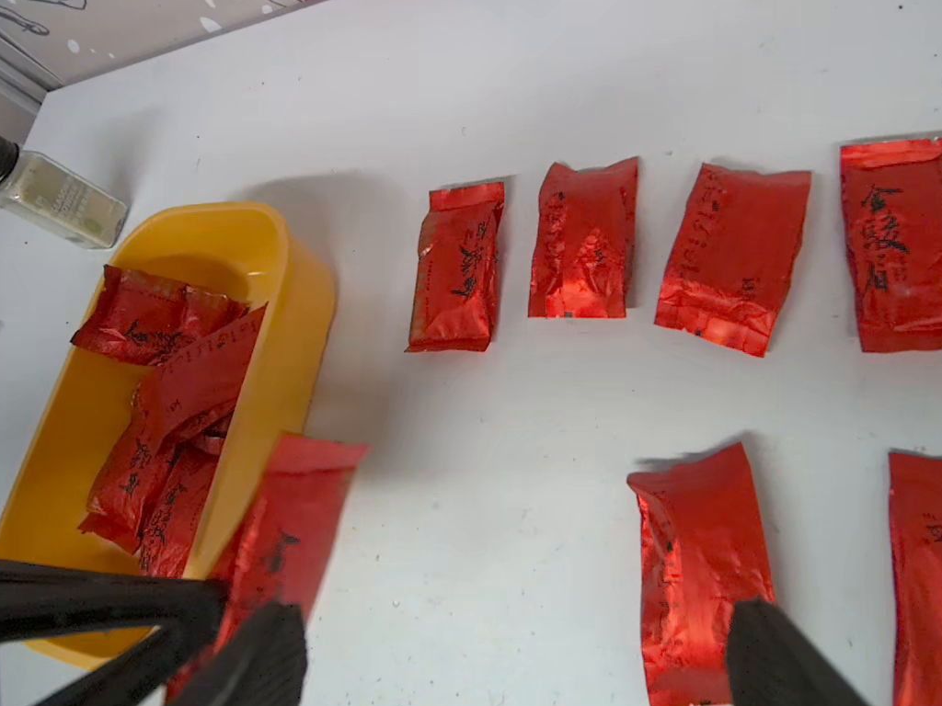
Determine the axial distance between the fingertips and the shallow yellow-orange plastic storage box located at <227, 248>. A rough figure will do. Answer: 33 cm or so.
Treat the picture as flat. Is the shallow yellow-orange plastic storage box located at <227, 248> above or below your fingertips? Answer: In the picture, the shallow yellow-orange plastic storage box located at <227, 248> is above the fingertips.
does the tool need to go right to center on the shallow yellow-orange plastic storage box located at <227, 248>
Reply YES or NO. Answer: NO.
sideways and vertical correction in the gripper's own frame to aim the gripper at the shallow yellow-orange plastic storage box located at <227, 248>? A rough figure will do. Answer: It's 20 cm left and 9 cm down.
